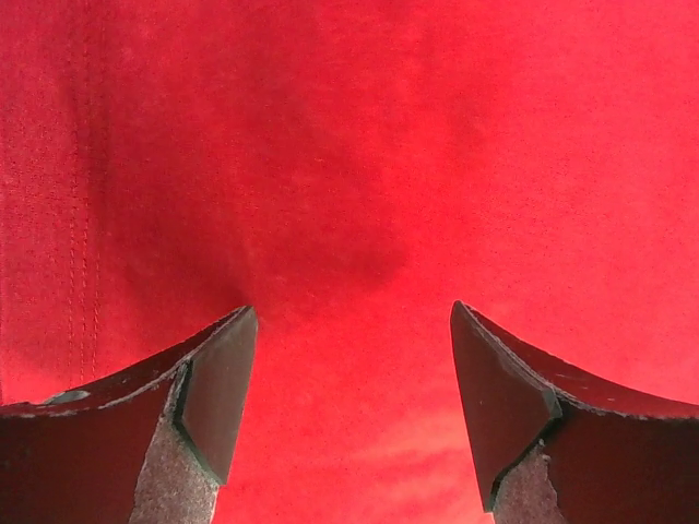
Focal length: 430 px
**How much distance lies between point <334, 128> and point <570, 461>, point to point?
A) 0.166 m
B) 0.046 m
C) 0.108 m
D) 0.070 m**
C

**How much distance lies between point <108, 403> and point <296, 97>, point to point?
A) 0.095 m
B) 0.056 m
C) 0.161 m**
A

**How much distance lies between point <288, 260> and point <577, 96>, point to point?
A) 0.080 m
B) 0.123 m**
B

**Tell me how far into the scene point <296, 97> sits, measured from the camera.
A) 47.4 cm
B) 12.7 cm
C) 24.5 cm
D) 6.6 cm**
B

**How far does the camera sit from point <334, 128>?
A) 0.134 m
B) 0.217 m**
A

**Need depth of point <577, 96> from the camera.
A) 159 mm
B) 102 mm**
A

